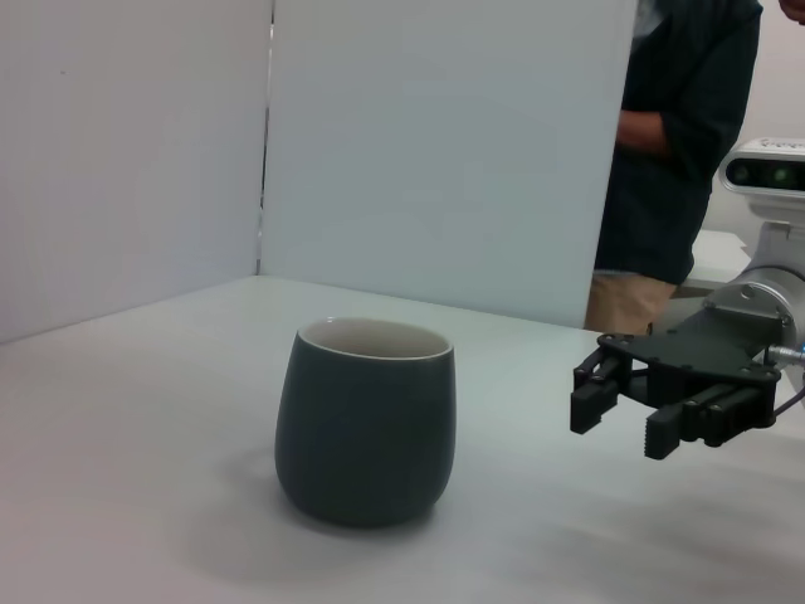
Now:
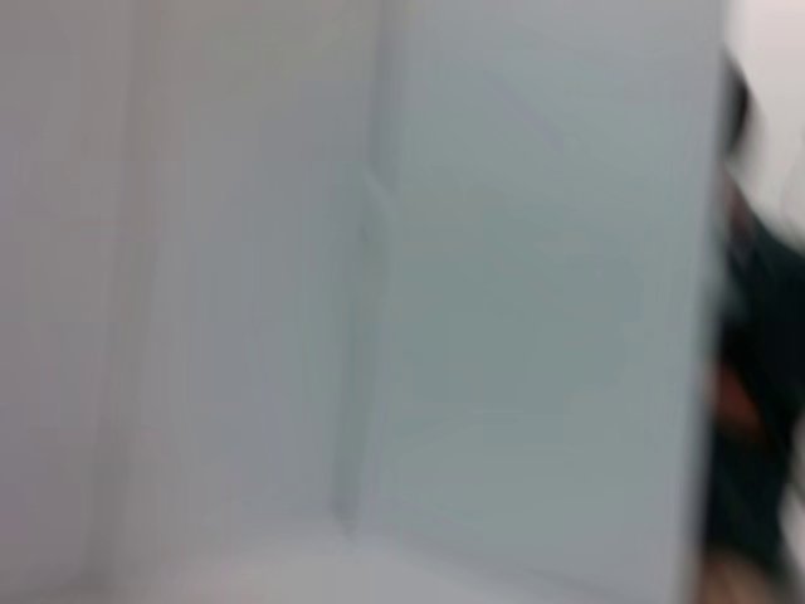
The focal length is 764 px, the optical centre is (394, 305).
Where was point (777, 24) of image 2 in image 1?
out of view
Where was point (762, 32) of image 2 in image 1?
out of view
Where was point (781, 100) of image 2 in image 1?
out of view
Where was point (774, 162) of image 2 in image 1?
out of view
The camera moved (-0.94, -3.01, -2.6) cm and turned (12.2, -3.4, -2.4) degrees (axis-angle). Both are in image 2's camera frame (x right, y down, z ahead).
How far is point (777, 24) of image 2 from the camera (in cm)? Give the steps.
Match in image 1: out of view, so can't triangulate
Estimated depth ≈ 120.2 cm
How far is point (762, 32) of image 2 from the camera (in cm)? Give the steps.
Match in image 1: out of view, so can't triangulate
Estimated depth ≈ 121.0 cm
